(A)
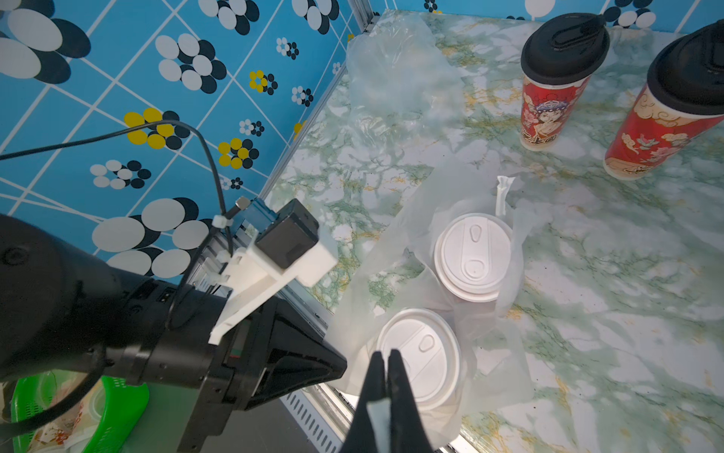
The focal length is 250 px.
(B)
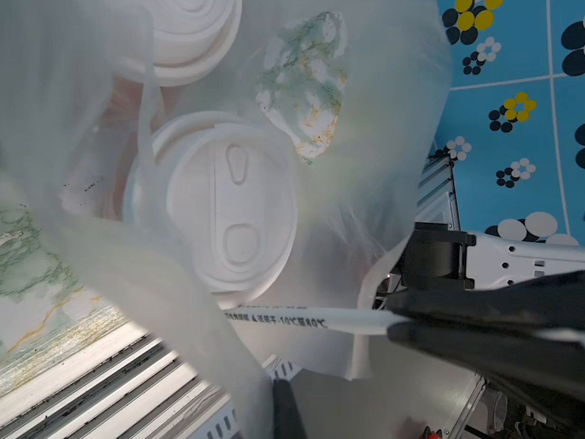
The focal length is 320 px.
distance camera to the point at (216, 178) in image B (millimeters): 145
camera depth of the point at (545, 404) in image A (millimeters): 340
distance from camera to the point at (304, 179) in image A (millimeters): 620
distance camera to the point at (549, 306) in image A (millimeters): 372
